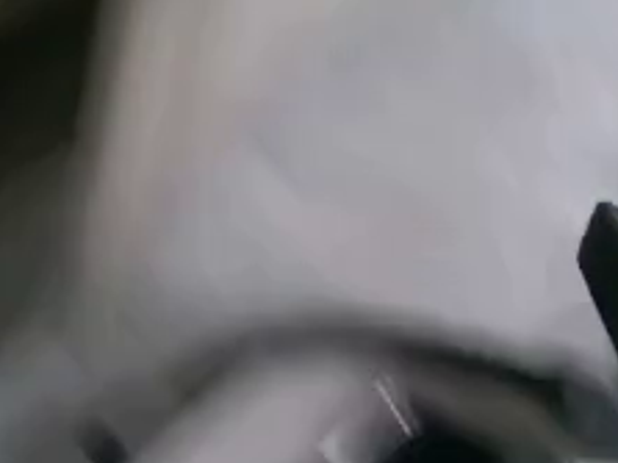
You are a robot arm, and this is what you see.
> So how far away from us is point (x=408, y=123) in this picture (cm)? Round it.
Maybe 122cm.
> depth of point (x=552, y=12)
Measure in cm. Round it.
Around 137cm.
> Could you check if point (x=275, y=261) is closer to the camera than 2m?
yes
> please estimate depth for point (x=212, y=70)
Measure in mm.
761mm.
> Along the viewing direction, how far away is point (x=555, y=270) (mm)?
It's roughly 1179mm from the lens.
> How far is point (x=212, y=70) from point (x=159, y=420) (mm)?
Just about 363mm.
